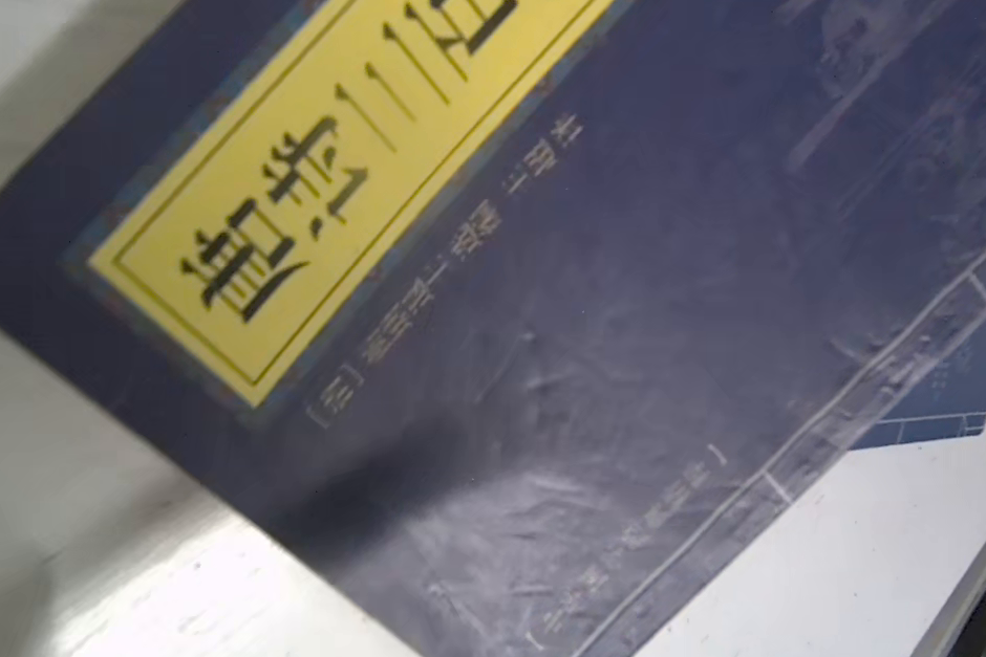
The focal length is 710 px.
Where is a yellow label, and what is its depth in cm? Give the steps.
Location: (284, 204)
Endpoints: (310, 18), (467, 161)
Size in pixels = √((467 − 310)² + (161 − 18)²) = 212 px
True size ≈ 2.9 cm
Distance = focal length × true size ÷ size in pixels = 710 × 2.9 ÷ 212 = 9.7 cm
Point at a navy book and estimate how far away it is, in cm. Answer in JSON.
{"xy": [578, 165], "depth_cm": 11.0}
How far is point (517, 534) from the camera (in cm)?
12.7
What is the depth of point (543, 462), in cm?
12.4
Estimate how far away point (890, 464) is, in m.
0.254
